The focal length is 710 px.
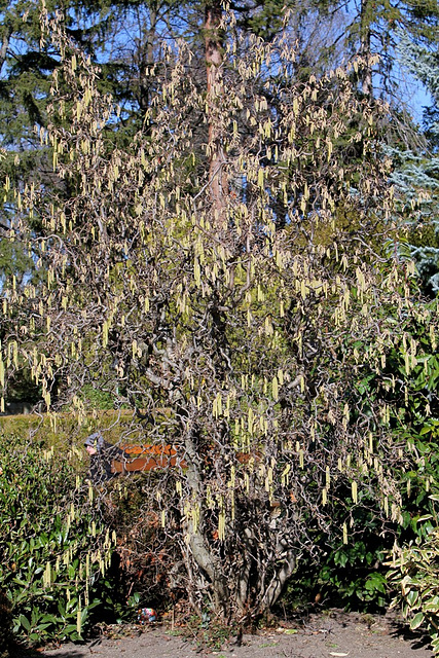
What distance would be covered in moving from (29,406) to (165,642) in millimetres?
19404

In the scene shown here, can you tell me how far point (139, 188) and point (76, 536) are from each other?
2390mm

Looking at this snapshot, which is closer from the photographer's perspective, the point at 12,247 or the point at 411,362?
the point at 411,362

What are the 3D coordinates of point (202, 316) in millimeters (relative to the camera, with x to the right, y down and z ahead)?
(-110, -81, 4516)

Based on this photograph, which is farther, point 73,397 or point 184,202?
point 184,202

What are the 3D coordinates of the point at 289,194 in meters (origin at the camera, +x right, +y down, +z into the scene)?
(0.48, -0.93, 4.95)

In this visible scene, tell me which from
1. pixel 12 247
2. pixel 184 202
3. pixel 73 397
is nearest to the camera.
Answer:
pixel 73 397

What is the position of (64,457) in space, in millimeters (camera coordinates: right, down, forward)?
(-1109, 915, 5109)

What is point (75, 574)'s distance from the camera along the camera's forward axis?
468 cm

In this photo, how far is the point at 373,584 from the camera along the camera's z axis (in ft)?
16.1

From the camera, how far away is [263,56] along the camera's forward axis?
475cm

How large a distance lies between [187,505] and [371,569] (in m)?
1.96

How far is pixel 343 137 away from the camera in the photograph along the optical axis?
12.5m

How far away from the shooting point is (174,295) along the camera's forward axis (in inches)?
176

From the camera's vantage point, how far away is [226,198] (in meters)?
4.34

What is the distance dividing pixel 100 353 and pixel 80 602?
5.42 ft

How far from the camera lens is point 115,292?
443 cm

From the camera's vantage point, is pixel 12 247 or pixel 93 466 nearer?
pixel 93 466

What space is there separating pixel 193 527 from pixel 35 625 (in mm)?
1247

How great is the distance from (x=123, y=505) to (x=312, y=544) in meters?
1.38

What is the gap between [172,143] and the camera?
196 inches

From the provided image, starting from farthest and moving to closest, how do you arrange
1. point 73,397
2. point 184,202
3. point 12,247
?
point 12,247 > point 184,202 > point 73,397

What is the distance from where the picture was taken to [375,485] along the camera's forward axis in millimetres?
4734
